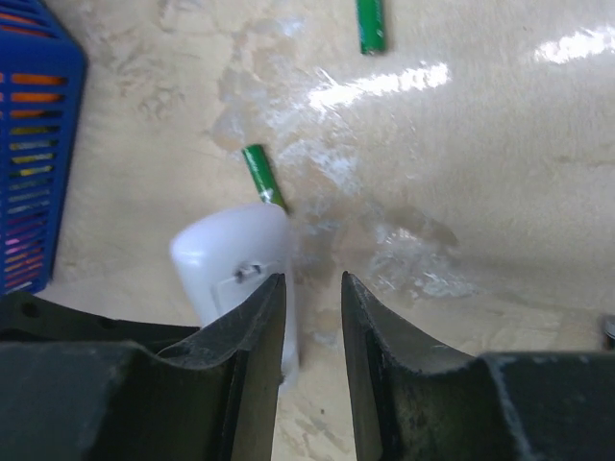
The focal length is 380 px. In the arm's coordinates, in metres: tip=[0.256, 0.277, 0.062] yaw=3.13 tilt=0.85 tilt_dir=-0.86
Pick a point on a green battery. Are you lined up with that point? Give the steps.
Green battery: pixel (370, 18)
Going straight down, the gripper lands at: (373, 250)
Offset right in the picture ≈ 0.001 m
Offset up in the picture ≈ 0.101 m
Picture right, in the arm's axes = (cos(yaw), sin(yaw)) = (cos(3.13), sin(3.13)) = (-1.000, 0.012)
Picture up, in the arm's axes = (-sin(yaw), cos(yaw)) = (-0.012, -1.000)
Move = offset right × picture right + offset up × picture up = 0.001 × (-1.000, 0.012) + 0.101 × (-0.012, -1.000) = (-0.002, -0.101) m
New position = tip + move = (0.256, 0.277) + (-0.002, -0.101) = (0.254, 0.176) m
Distance to move = √((-0.002)² + (-0.101)²) = 0.101 m
Lined up (within 0.02 m)? 0.101 ≥ 0.02, so no
